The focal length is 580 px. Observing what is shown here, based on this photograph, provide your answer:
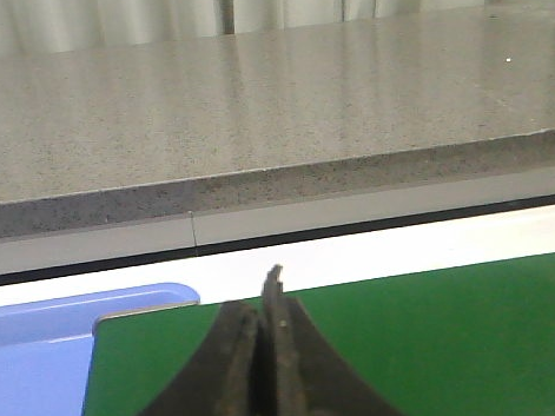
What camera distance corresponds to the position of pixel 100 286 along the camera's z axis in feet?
1.896

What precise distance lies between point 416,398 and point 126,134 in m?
0.482

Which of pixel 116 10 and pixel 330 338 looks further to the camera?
pixel 116 10

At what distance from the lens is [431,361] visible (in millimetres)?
374

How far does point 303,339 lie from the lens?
0.321 ft

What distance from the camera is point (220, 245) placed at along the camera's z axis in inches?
24.65

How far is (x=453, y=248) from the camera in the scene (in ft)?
1.971

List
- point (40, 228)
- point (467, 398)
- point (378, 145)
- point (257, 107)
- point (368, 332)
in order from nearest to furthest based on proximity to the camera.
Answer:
point (467, 398) < point (368, 332) < point (40, 228) < point (378, 145) < point (257, 107)

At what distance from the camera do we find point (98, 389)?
0.375 meters

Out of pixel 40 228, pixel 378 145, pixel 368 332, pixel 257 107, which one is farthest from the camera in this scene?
pixel 257 107

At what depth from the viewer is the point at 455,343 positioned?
1.265 ft

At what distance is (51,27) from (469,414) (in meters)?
1.021

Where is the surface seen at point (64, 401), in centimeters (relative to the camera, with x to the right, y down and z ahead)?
(-16.7, 15.1, 45.0)

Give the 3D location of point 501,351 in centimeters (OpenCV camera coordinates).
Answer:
(14.3, 9.2, 37.7)

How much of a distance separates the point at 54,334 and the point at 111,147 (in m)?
0.236

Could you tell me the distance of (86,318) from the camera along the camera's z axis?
51.2 centimetres

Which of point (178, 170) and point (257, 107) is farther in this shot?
point (257, 107)

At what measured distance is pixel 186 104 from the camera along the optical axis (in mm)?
786

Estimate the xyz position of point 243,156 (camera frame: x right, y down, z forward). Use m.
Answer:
(-0.037, -0.056, 0.616)

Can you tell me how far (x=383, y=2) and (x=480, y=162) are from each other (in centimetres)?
64.3

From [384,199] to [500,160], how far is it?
0.126m

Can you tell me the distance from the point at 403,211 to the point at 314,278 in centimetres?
14.4

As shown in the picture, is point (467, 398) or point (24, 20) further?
point (24, 20)
